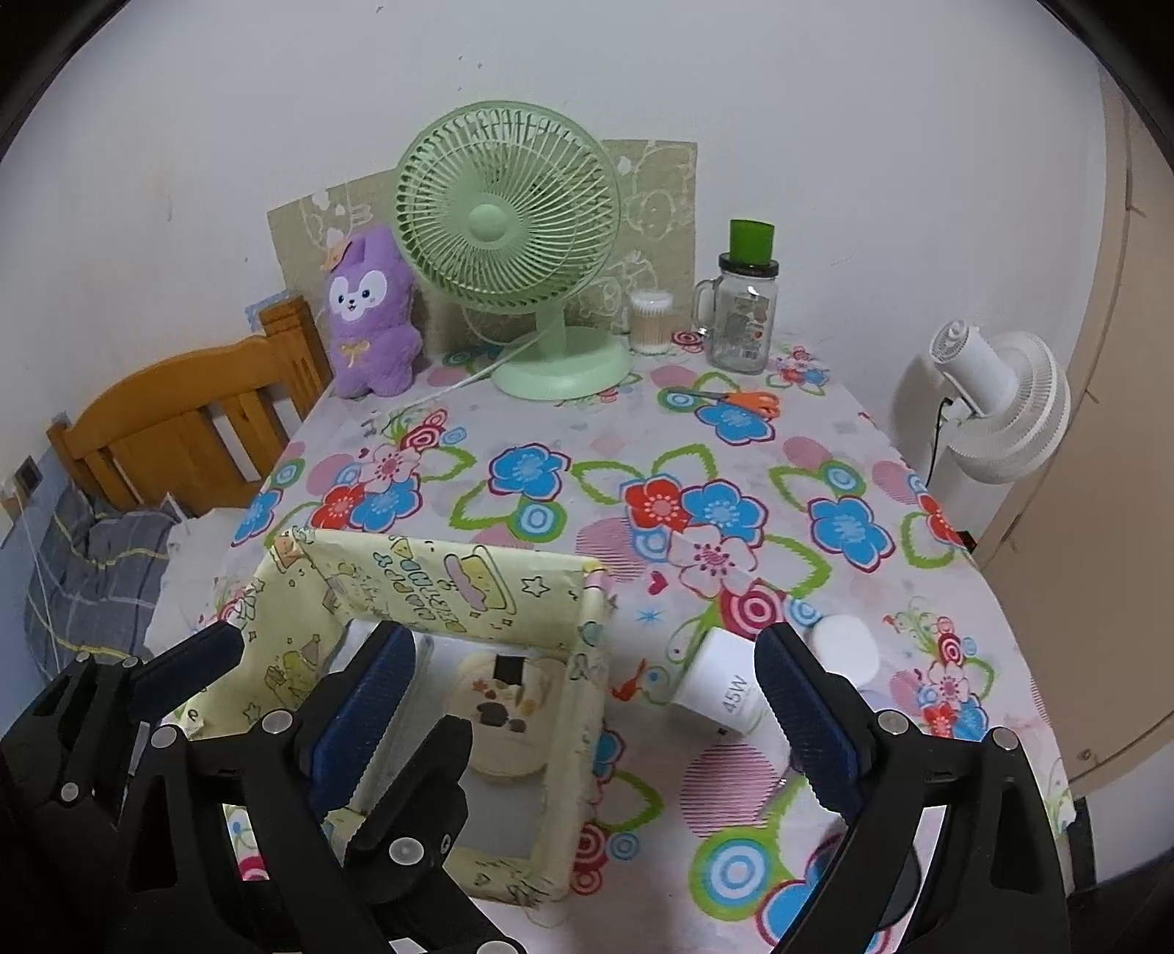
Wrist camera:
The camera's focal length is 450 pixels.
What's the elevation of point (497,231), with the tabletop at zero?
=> It's 7.9 in up.
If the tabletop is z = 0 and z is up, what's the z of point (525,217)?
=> It's 8.2 in up.
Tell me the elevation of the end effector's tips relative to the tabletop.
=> The tips are 5.7 in up.
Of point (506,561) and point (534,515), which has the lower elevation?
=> It's point (534,515).
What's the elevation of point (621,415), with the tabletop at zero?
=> It's 0.0 in up.
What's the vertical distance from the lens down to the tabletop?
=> The camera is at 10.3 in.
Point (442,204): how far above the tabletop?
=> It's 9.1 in up.
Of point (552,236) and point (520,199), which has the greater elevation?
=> Point (520,199) is higher.
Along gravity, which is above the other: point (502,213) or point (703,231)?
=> Point (502,213) is higher.
